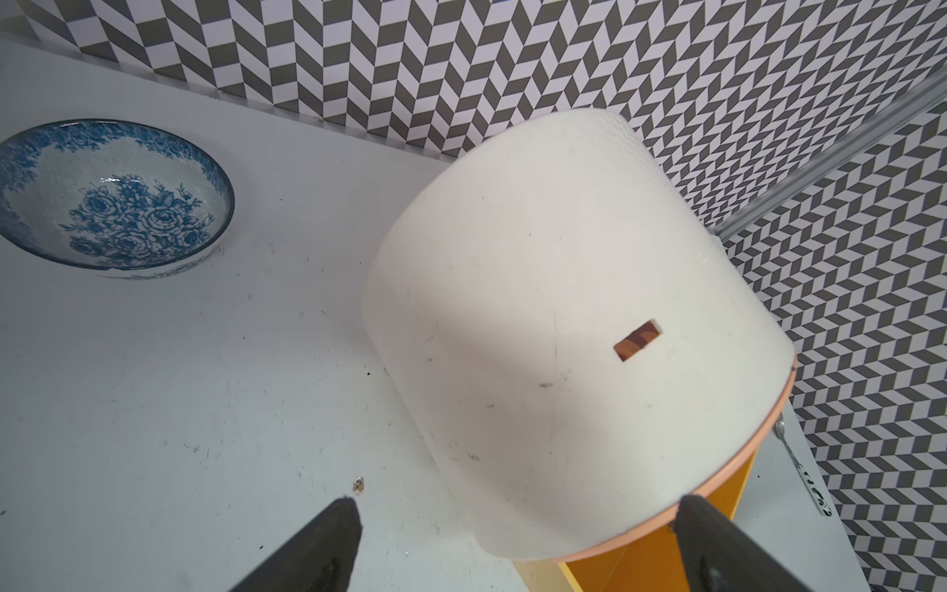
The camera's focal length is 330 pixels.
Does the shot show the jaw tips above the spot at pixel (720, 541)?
Yes.
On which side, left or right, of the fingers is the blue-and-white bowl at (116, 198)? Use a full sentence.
From the hand's current position, the blue-and-white bowl at (116, 198) is to the left.
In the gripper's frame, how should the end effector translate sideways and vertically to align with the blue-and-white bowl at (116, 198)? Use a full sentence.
To line the gripper up with the blue-and-white bowl at (116, 198) in its own frame, it should move 12.0 inches left and 1.9 inches up.
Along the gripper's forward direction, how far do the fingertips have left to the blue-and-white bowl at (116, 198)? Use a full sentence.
The gripper's remaining advance to be level with the blue-and-white bowl at (116, 198) is 8.3 inches.
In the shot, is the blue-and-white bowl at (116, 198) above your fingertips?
Yes.
